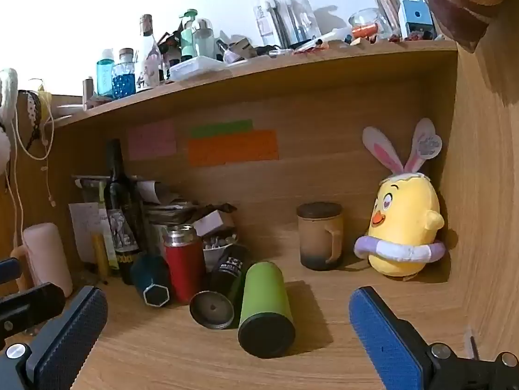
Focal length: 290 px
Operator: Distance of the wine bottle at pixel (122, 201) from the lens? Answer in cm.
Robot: I'd say 53.1 cm.
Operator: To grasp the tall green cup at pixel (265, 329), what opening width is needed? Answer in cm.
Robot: Best guess: 5.7 cm.
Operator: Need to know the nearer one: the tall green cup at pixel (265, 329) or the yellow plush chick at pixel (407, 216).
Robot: It looks like the tall green cup is nearer.
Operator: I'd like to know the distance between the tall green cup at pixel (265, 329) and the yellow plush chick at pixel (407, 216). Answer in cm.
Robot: I get 27.7 cm.
